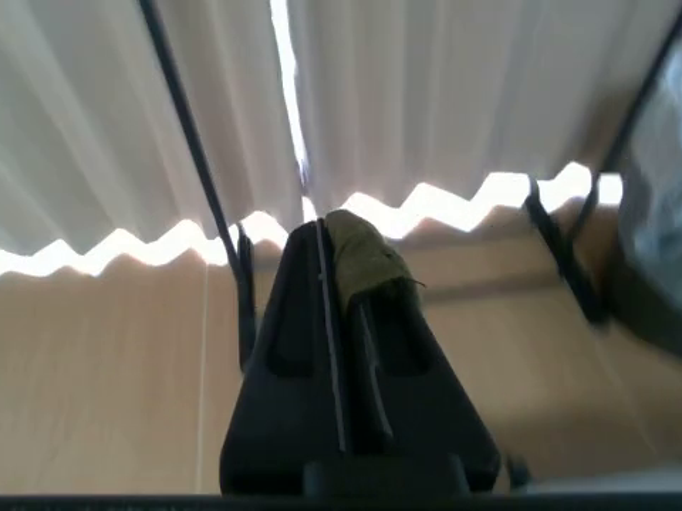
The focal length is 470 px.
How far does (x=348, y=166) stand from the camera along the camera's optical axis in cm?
108.4

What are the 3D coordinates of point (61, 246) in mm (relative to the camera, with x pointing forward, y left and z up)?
(1158, 737, 25)

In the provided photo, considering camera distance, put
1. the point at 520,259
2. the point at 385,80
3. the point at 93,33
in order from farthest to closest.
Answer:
the point at 520,259, the point at 385,80, the point at 93,33

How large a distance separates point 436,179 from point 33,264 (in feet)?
3.58

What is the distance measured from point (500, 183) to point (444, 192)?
0.15 meters

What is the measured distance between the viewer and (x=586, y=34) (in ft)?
2.97

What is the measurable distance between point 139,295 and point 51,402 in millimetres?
308

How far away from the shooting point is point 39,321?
1.11 m

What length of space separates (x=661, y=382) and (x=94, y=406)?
1161 mm

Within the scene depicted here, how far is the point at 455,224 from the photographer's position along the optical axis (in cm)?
119.2

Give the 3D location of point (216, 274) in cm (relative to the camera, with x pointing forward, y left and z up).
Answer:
(115.7, 31.9, -4.7)

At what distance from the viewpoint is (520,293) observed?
3.543 feet

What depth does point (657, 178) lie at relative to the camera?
77.4 cm

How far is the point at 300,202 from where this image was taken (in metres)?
1.12

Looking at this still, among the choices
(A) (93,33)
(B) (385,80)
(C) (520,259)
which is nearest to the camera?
(A) (93,33)

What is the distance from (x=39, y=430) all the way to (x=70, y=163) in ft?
1.94

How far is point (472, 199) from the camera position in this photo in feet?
3.90

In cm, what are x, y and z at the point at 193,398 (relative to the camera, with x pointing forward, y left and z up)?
(97.9, 32.0, -30.7)

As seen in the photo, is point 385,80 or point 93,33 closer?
point 93,33

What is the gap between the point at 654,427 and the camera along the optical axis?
2.991 feet

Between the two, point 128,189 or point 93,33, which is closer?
point 93,33

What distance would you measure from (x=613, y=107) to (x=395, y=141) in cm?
46.5
